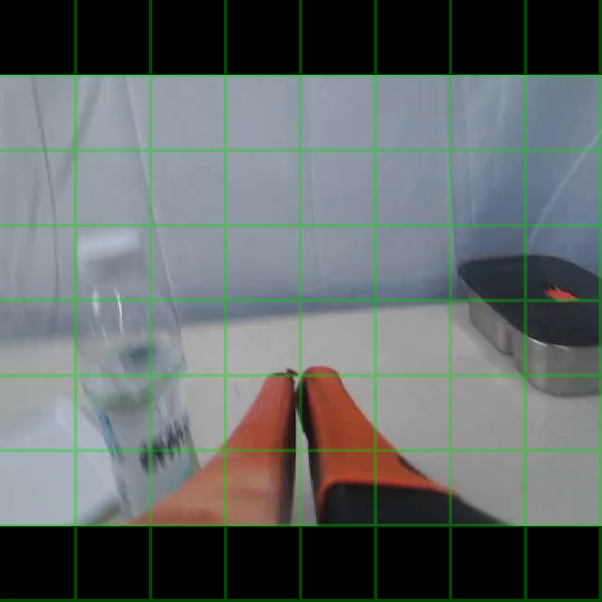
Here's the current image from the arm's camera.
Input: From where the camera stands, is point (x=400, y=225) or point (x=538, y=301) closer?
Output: point (x=538, y=301)
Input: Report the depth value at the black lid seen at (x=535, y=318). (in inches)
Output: 19.2
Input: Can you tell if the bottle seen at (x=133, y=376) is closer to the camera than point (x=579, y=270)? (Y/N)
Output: Y
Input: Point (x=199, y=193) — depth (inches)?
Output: 27.2
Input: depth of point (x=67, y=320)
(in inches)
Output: 30.2
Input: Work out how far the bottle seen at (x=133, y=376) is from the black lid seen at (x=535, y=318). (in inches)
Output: 15.9
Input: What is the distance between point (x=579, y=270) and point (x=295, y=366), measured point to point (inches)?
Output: 14.9
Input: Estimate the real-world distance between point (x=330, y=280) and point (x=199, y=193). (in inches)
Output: 9.6
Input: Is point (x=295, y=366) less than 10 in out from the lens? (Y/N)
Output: N
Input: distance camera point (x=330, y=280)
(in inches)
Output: 29.3
